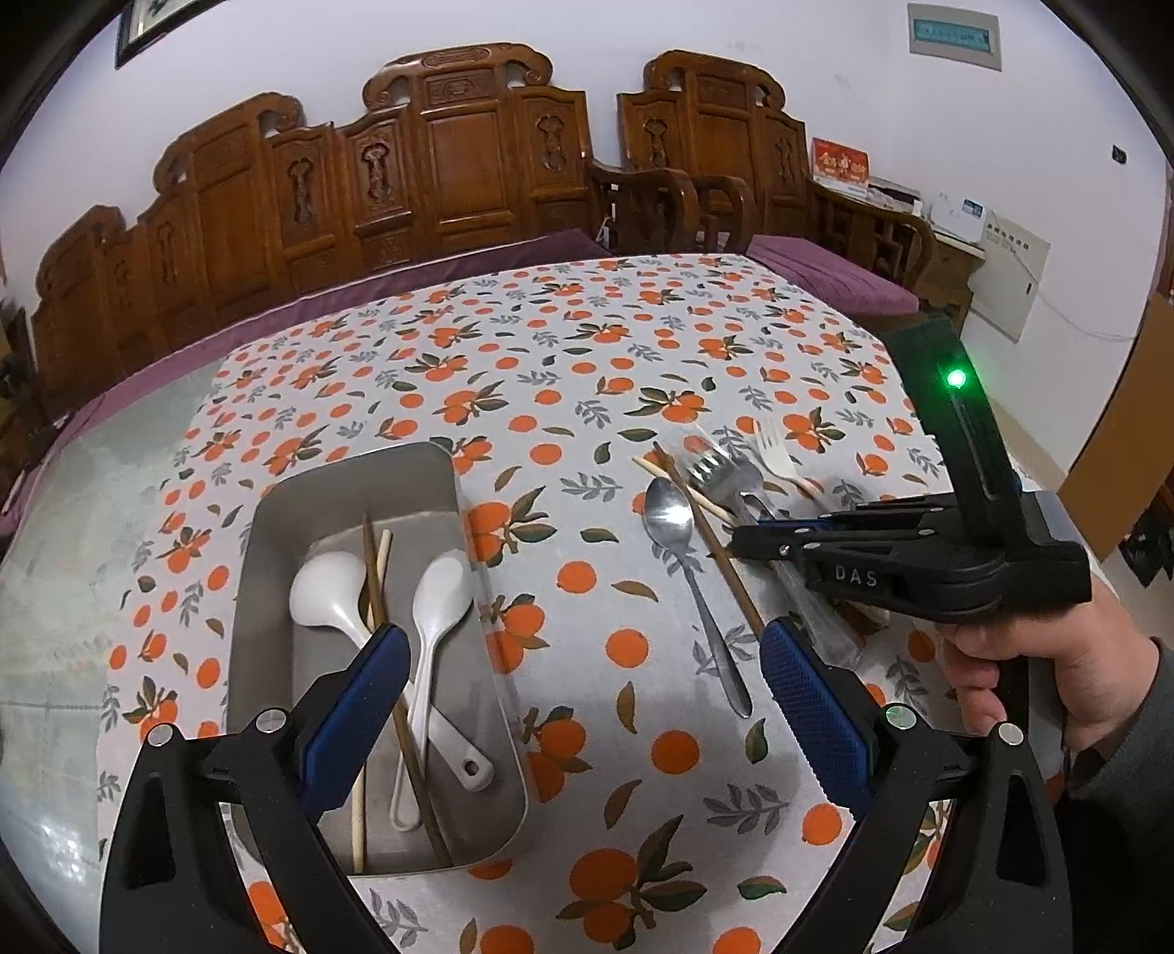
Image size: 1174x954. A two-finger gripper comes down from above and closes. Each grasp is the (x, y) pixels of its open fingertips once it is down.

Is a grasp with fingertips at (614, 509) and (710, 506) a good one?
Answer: Yes

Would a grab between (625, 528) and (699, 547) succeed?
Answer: No

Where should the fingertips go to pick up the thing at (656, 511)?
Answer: [[624, 522], [701, 507]]

